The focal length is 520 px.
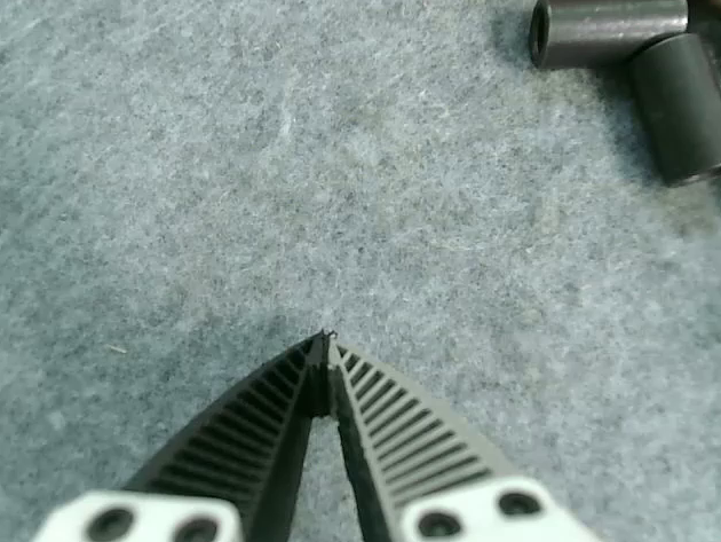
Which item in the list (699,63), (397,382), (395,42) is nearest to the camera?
(397,382)

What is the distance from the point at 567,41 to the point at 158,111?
4.52 inches

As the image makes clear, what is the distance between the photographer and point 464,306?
0.458 feet

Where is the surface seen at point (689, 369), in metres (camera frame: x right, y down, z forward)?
(0.084, 0.025, 0.133)

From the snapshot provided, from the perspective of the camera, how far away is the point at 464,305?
0.14 m

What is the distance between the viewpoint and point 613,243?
0.14 metres

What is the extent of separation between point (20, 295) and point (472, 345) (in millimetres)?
130

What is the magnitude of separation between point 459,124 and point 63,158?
11.7 centimetres

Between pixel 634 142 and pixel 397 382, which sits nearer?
pixel 397 382

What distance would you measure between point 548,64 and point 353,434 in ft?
0.36

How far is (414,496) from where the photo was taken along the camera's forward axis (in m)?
0.08

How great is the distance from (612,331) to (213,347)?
0.352ft

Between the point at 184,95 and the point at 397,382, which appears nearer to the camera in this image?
the point at 397,382

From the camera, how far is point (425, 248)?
0.14 m

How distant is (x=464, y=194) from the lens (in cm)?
14.3

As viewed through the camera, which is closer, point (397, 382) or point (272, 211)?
point (397, 382)

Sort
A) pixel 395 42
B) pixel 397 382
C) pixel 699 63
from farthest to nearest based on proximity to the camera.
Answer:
pixel 395 42 → pixel 699 63 → pixel 397 382

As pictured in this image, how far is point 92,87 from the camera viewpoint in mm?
156

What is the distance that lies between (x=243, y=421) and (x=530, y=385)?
7.7 centimetres

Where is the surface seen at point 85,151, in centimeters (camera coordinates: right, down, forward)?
(-8.2, -3.5, 15.4)

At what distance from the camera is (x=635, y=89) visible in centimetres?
13.8

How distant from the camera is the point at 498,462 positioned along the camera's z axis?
8.3cm

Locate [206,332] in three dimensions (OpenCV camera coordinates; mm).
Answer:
(-43, 17, 145)
